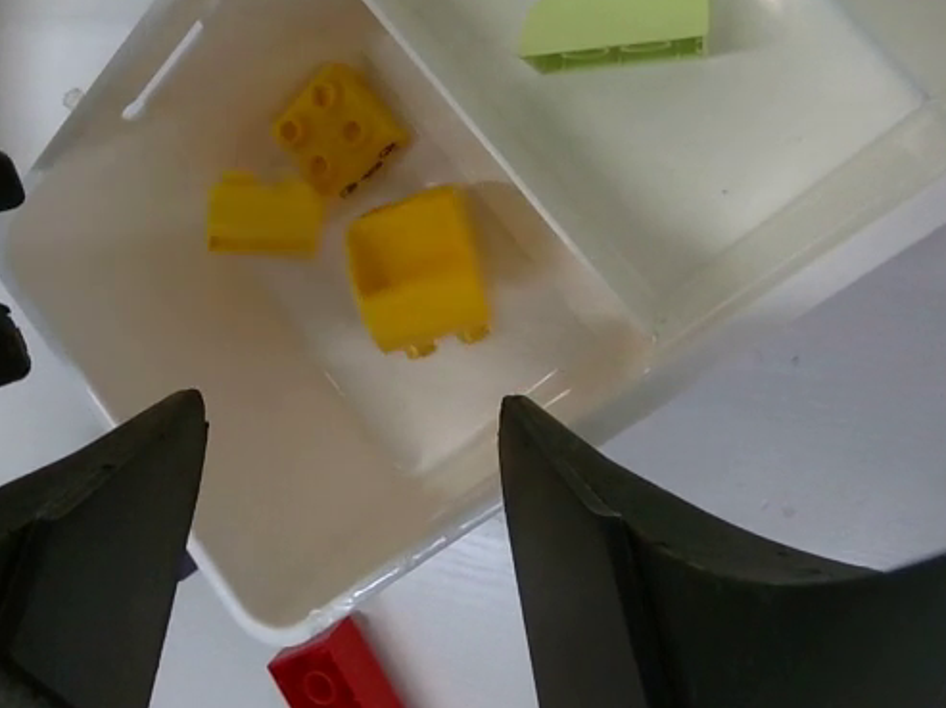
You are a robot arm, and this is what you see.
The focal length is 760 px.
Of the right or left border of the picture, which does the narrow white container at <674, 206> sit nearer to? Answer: right
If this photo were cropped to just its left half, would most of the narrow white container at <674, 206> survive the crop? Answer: no
